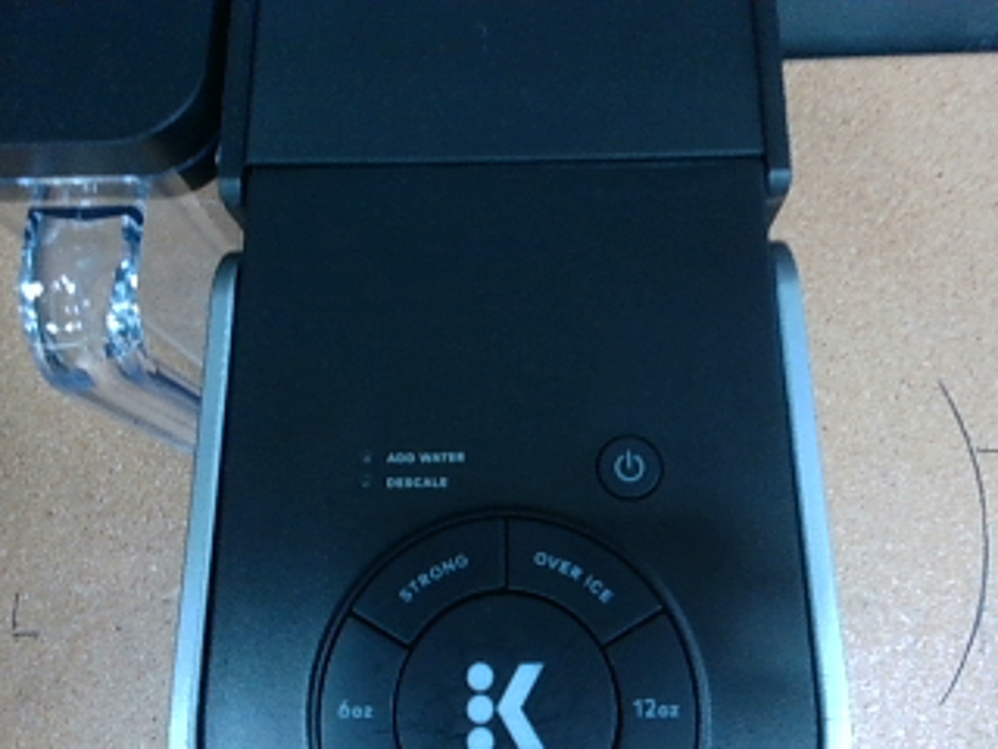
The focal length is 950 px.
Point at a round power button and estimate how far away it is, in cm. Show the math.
Pixel: (628, 466)
Edges: (600, 468), (659, 468)
Apparent span = 659 - 600 = 59 px
Physical span ≈ 1.1 cm
Depth = focal length · physical span / apparent span = 950 · 1.1 / 59 = 17.7 cm
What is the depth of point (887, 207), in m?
0.524
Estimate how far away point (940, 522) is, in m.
0.476
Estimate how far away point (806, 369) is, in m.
0.186
